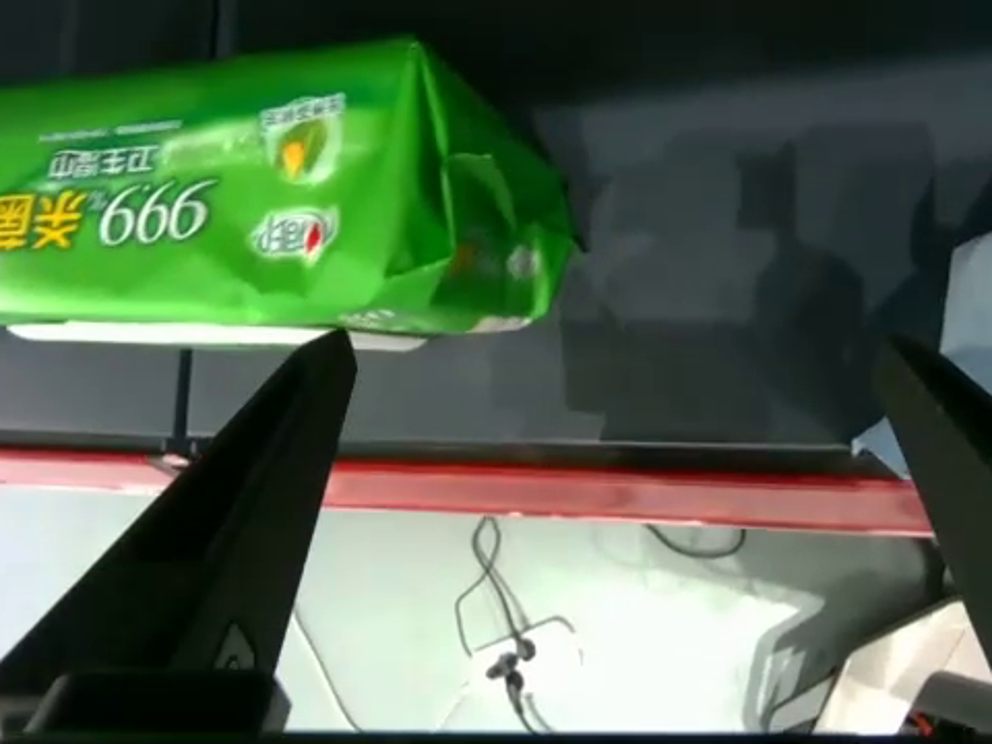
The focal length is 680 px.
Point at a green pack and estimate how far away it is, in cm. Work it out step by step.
Position in the image: (275, 189)
Edge pixels: (240, 58), (240, 323)
Size in the image = 323 − 58 = 265 px
Physical size ≈ 6.7 cm
Depth = focal length × physical size / size in the image = 680 × 6.7 / 265 = 17.2 cm
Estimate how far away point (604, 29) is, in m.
0.256
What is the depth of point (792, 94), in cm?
23.5
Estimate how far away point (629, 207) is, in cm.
24.5
